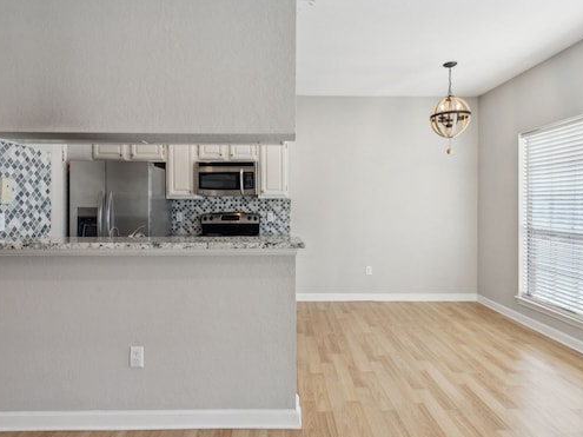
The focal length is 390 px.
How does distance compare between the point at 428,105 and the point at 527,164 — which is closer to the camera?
the point at 527,164

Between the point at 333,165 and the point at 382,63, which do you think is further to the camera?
the point at 333,165

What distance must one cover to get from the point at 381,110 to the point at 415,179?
3.32ft

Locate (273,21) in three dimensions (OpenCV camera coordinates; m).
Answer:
(-0.10, -1.10, 2.15)

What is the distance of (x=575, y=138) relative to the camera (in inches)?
139

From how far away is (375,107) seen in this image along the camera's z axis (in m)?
5.08

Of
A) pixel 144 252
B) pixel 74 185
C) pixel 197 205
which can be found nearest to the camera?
pixel 144 252

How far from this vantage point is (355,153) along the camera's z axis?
200 inches

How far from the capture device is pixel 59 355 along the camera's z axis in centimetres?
216

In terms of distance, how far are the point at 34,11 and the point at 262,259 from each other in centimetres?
187

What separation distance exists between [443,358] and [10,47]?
3.66m

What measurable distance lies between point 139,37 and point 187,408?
208 cm

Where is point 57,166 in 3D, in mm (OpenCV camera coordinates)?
(-2130, -473, 3513)

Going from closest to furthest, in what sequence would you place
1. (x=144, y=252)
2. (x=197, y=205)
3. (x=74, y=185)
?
1. (x=144, y=252)
2. (x=74, y=185)
3. (x=197, y=205)

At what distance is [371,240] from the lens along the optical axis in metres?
5.12

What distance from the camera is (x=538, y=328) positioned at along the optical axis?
3.95 m

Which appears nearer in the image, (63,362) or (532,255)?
(63,362)

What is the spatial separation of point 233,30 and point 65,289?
1715 millimetres

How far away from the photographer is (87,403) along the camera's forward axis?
7.13 ft

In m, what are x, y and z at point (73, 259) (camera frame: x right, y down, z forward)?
(-1.21, 0.23, 2.16)

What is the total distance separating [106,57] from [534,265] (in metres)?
4.31

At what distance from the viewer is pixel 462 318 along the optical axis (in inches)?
173

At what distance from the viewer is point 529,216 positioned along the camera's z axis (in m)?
4.18
